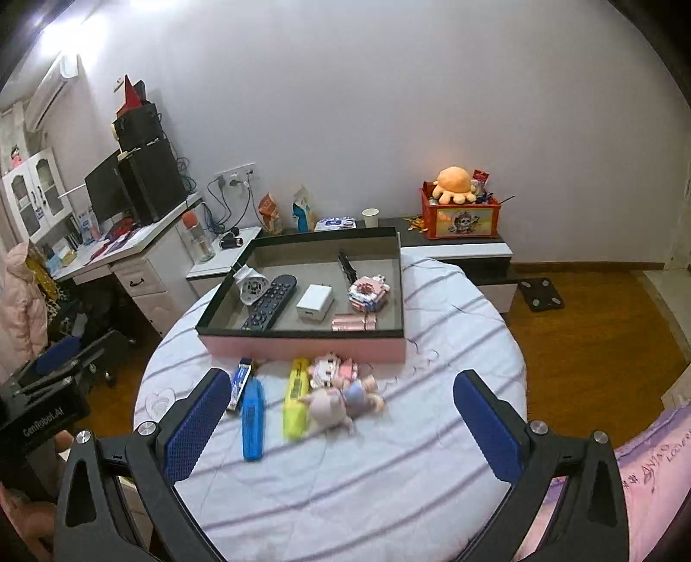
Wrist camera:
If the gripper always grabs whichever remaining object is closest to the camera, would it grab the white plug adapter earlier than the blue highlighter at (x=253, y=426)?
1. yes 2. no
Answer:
2
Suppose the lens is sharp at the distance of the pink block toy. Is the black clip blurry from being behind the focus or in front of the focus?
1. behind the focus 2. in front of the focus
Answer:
1
